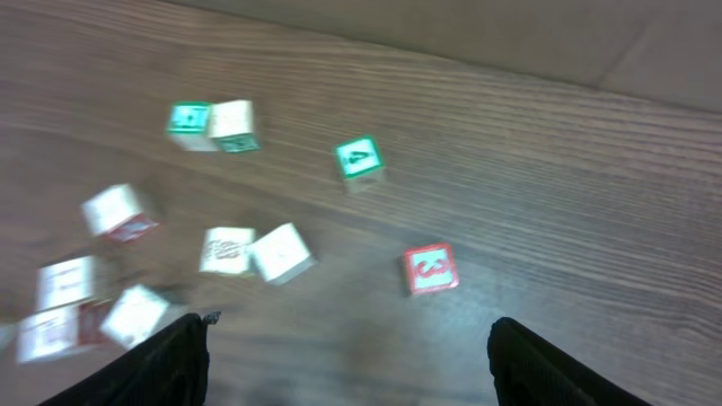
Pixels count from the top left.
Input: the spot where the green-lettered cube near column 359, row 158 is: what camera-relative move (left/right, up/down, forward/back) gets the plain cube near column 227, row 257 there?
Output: right: 92 mm, up: 70 mm and forward: 13 mm
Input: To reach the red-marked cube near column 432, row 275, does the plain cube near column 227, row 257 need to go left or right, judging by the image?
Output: right
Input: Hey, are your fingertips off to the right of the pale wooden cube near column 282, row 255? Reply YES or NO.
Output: YES
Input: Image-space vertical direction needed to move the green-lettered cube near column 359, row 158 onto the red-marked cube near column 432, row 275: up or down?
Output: down
